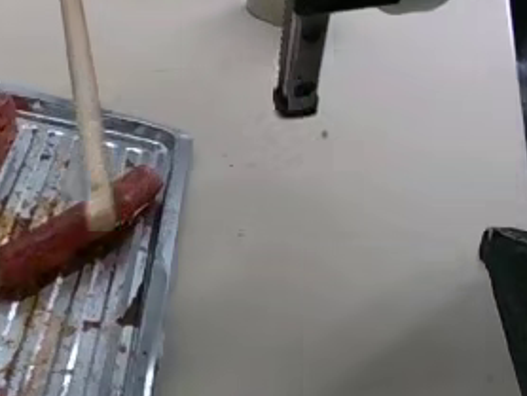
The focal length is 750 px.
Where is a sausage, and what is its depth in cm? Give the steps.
Position in the image: (61, 243)
Opposite edges: (65, 211), (92, 257)
Apparent size = √((92 - 65)² + (257 - 211)²) = 53 px
Real size ≈ 2.1 cm
Depth = focal length · real size / apparent size = 750 · 2.1 / 53 = 29.7 cm
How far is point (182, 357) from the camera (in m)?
0.269
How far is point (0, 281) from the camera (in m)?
0.272
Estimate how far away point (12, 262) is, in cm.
27.2
